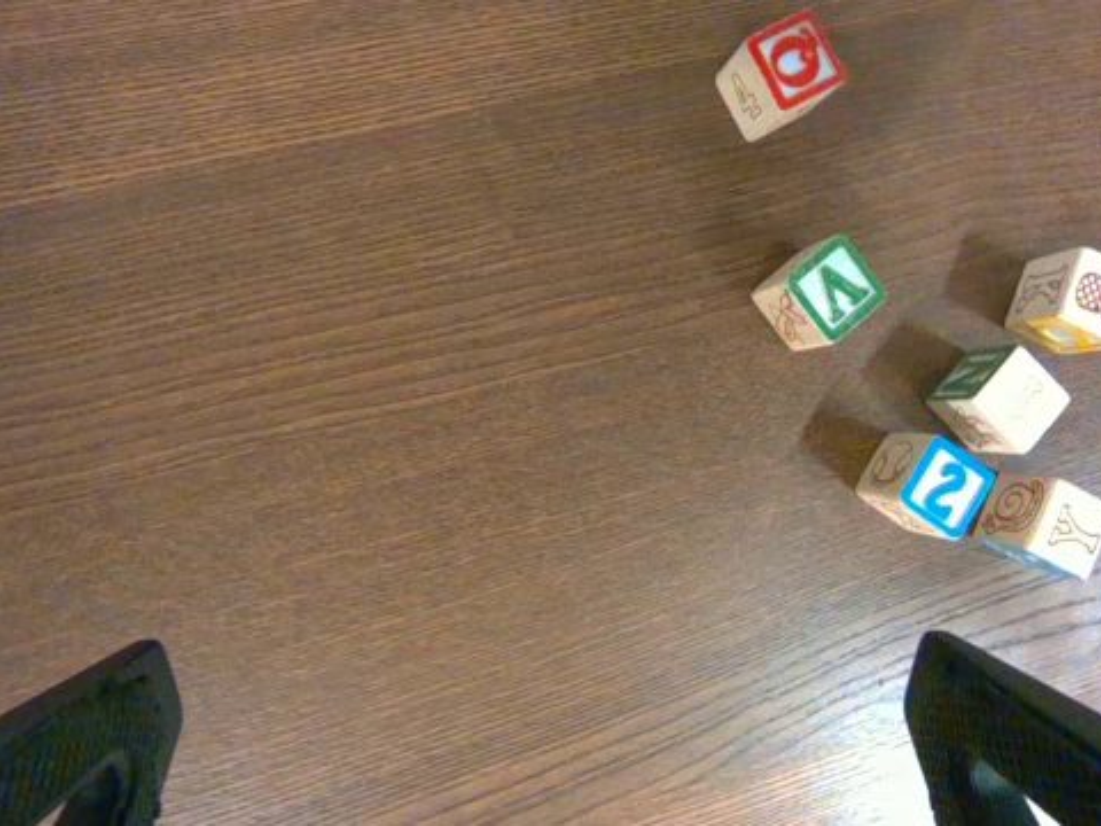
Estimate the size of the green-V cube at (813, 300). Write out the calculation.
True size ≈ 4.0 cm
Edge pixels: (775, 330), (865, 262)
Size in the image = √((865 − 775)² + (330 − 262)²) = 113 px
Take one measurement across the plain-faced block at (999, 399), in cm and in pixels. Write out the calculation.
True size ≈ 4.0 cm
Edge pixels: (962, 362), (1038, 438)
Size in the image = √((1038 − 962)² + (438 − 362)²) = 107 px
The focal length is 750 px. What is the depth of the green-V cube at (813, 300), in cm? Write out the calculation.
Distance from the camera = focal length × true size / size in the image = 750 × 4.0 / 113 = 26.5 cm
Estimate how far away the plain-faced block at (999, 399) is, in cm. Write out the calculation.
Distance from the camera = focal length × true size / size in the image = 750 × 4.0 / 107 = 28.0 cm
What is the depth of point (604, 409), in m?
0.288
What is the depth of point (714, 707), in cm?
29.2
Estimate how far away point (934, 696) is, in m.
0.090
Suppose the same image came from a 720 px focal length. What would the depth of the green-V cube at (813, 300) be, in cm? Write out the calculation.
Distance from the camera = focal length × true size / size in the image = 720 × 4.0 / 113 = 25.5 cm
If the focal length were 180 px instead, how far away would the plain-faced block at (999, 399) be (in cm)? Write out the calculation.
Distance from the camera = focal length × true size / size in the image = 180 × 4.0 / 107 = 6.7 cm
